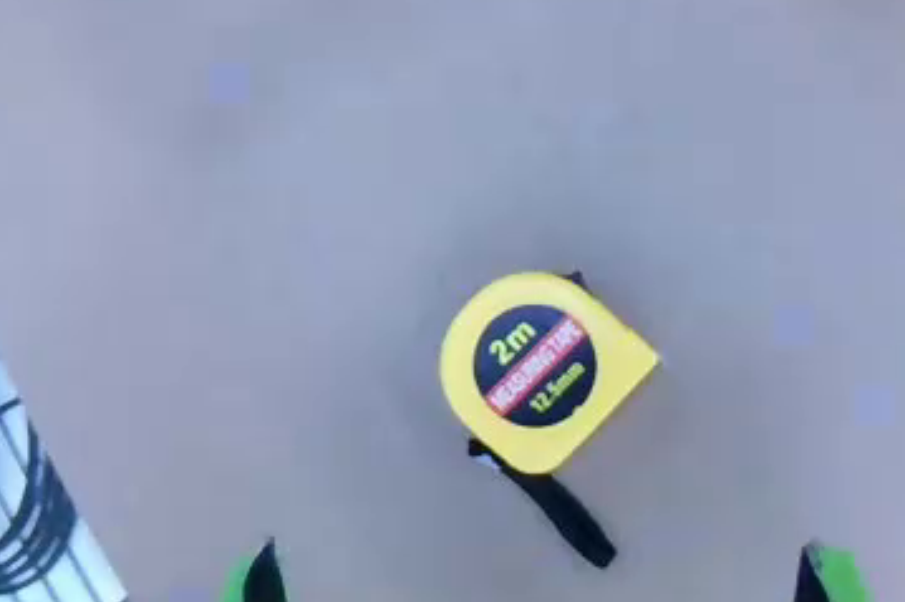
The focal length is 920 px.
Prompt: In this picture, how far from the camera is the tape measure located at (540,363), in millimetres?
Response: about 286 millimetres

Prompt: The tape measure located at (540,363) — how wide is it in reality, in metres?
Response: about 0.056 metres

